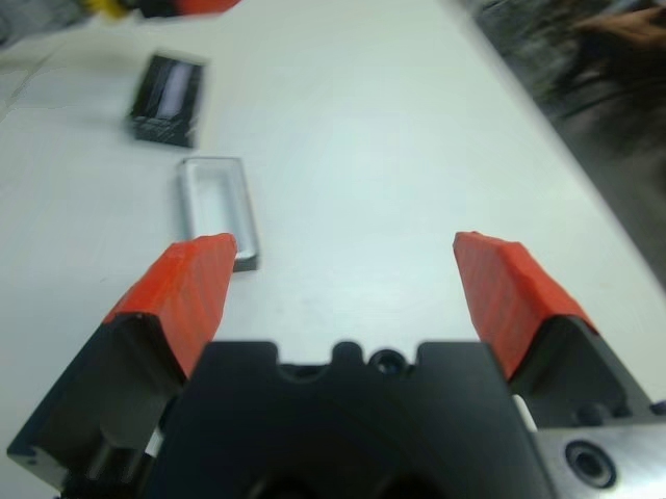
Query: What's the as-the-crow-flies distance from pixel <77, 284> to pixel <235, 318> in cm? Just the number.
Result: 10.6
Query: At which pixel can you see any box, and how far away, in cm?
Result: <216, 208>, 26.7 centimetres
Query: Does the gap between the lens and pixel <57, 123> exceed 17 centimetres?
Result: Yes.
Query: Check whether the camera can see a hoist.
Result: No.
